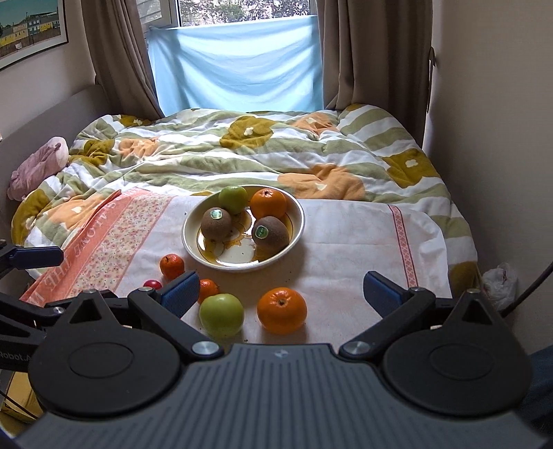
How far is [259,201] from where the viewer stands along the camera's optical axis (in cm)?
42.5

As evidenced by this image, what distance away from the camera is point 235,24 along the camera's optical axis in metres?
1.272

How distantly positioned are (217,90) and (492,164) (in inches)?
63.45

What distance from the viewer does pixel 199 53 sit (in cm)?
140.7

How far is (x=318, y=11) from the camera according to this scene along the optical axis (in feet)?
3.373

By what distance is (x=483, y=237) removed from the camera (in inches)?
29.76

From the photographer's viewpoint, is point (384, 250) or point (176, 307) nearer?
point (176, 307)

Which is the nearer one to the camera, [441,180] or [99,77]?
[441,180]

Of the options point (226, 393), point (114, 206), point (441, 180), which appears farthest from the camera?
point (441, 180)

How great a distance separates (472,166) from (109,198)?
1.273m

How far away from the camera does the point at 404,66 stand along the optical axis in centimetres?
112.1

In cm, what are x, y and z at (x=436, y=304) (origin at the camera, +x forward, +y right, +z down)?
(7.8, 5.8, 3.4)

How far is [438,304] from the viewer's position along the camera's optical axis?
0.077 m

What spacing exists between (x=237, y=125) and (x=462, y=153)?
105.5cm

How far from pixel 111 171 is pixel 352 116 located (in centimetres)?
121.3

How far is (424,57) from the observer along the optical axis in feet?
3.397

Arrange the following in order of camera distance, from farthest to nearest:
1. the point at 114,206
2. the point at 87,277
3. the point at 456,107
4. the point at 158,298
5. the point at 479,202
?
the point at 456,107 → the point at 479,202 → the point at 114,206 → the point at 87,277 → the point at 158,298

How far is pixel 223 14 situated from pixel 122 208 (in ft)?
4.770

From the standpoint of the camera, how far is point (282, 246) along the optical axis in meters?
0.370

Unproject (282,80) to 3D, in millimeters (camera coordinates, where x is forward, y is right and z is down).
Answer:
(1484, 18, -835)

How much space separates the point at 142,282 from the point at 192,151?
84.3 centimetres

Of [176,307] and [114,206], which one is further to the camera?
[114,206]

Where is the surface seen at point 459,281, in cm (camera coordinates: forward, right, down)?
(52.0, 45.6, 17.5)
